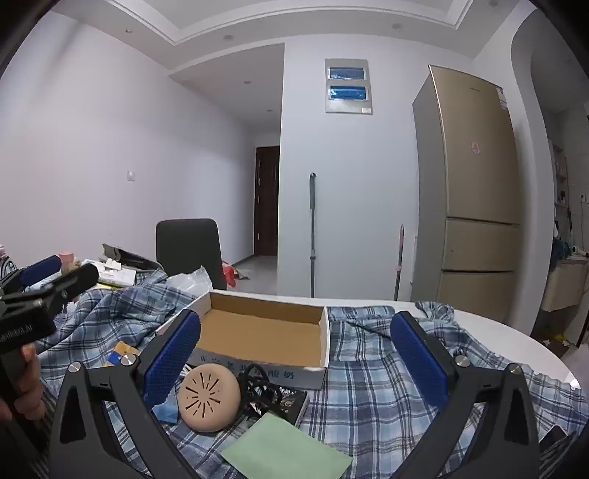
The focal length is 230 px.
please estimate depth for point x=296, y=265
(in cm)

Looks like 155.1 cm.

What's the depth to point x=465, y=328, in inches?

Point x=465, y=328 sits about 14.0 in away.

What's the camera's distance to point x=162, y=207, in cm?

Maybe 197.1 cm.

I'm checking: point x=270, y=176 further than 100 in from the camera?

Yes

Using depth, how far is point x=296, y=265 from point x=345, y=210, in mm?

Around 498 mm.

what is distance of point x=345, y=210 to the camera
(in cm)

Close to 143.8 cm.

